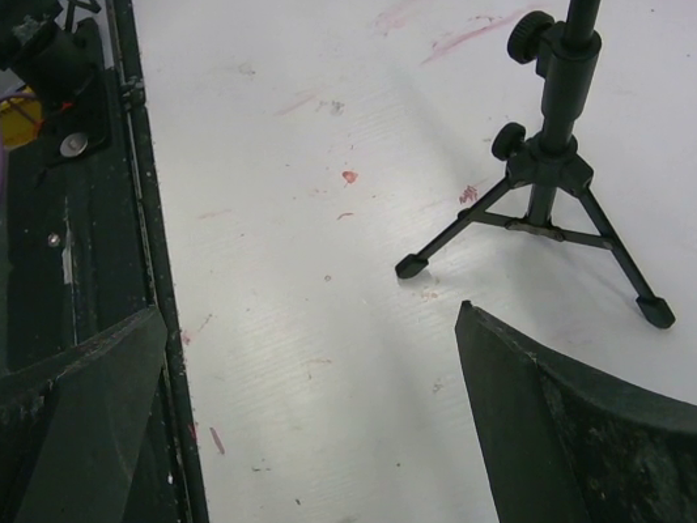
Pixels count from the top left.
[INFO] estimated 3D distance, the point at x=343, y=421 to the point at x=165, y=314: 165mm
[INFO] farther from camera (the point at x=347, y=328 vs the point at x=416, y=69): The point at x=416, y=69
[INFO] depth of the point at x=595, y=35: 203mm
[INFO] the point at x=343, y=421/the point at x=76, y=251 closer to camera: The point at x=343, y=421
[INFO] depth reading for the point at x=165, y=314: 393mm
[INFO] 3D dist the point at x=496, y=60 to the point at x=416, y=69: 65mm
